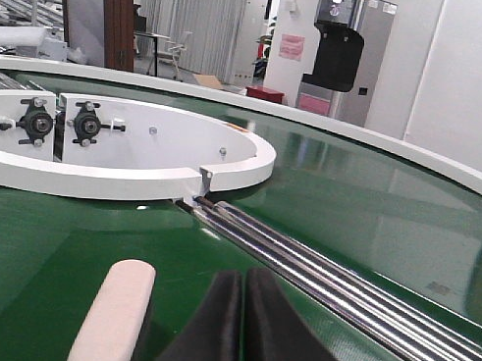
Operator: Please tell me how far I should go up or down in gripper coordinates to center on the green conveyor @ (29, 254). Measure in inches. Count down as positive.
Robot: 6.8
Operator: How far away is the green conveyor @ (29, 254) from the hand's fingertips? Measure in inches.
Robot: 17.1
